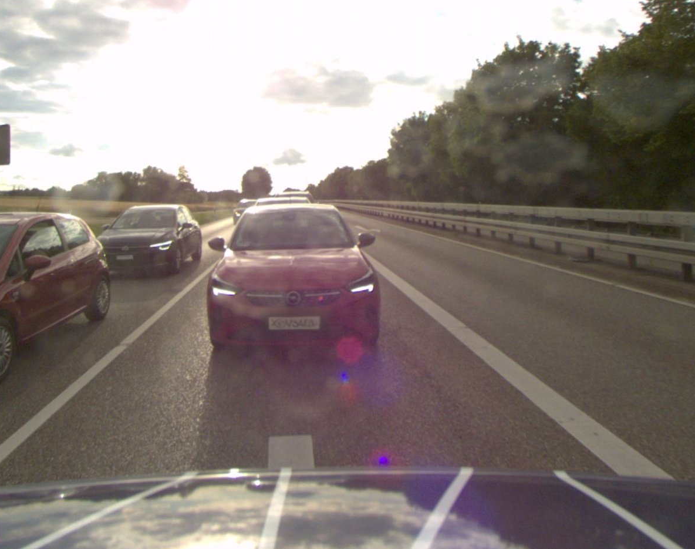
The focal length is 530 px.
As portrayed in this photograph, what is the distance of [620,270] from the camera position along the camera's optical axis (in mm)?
11070

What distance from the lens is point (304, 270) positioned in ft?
17.7

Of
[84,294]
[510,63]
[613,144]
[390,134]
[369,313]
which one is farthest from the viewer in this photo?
[390,134]

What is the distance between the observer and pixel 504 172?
46120 millimetres

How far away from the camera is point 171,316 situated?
7.66 m

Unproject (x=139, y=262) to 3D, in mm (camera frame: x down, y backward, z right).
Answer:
(-233, -10133, -4133)

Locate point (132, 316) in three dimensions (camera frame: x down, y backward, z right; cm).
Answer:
(61, -764, -317)

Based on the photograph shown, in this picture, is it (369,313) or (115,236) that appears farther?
(115,236)

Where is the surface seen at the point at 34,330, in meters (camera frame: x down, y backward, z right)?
(0.55, -5.03, -3.10)

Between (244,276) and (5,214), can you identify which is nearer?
(244,276)

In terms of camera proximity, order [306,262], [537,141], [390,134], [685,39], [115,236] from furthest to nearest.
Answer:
[390,134], [537,141], [685,39], [115,236], [306,262]

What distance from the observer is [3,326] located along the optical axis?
4.48 m

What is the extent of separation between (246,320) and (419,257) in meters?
9.82

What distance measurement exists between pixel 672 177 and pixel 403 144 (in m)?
47.4

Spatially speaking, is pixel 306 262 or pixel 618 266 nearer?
pixel 306 262

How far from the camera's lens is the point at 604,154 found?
101 ft

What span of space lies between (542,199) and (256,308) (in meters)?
38.2

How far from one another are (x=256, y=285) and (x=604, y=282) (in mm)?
7022

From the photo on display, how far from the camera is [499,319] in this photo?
7458 mm

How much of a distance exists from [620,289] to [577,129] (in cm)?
2460

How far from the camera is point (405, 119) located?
7484 cm

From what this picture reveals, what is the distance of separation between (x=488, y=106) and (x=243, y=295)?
1700 inches

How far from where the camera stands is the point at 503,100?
40233 mm
